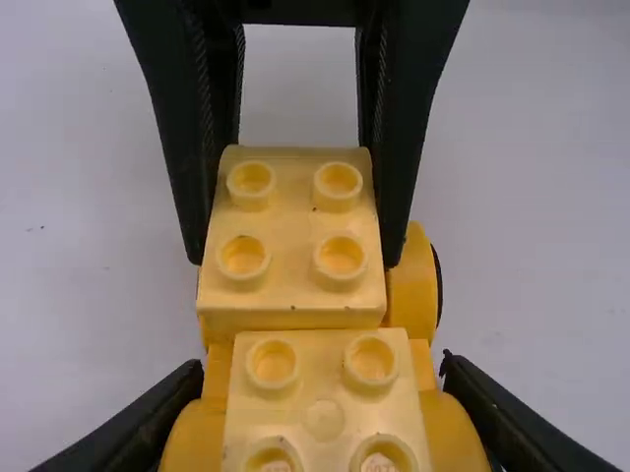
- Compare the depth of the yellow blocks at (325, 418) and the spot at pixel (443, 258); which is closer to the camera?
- the yellow blocks at (325, 418)
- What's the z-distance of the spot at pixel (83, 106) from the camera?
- 18.6 cm
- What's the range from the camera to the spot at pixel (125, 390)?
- 10.2 cm
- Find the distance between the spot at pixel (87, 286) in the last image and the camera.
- 12.3 cm
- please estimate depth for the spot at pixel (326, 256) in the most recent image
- 7.1 cm
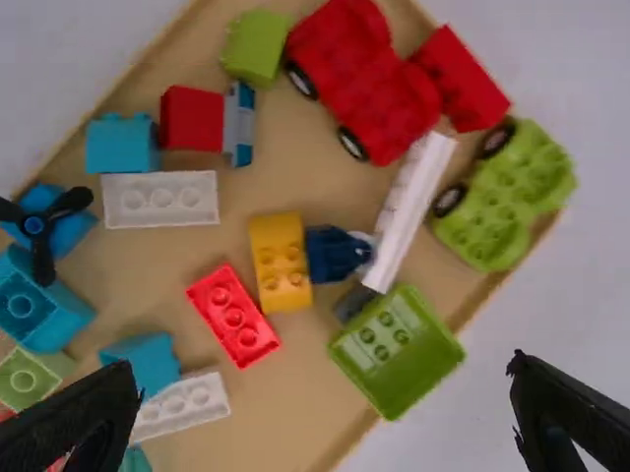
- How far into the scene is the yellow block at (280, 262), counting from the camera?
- 23.7 cm
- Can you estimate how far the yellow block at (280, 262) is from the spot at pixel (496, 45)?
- 20.9 cm
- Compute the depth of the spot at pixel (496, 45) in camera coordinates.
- 26.2 cm
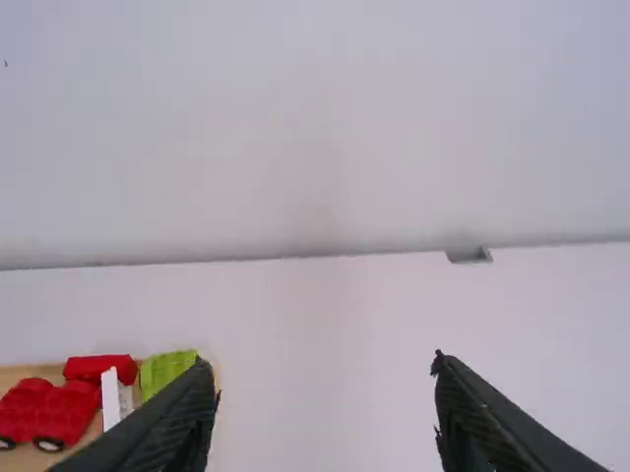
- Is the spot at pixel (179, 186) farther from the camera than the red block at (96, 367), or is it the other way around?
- the spot at pixel (179, 186)
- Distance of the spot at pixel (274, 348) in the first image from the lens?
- 6.7 cm
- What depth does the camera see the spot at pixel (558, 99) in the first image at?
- 19.9 cm
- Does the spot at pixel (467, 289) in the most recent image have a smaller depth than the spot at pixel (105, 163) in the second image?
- no
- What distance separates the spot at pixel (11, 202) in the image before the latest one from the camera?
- 20.7 cm
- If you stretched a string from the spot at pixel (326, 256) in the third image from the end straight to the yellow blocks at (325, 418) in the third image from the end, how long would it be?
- 2.7 cm
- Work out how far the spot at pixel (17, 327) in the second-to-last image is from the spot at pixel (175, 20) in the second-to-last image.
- 20.0 cm
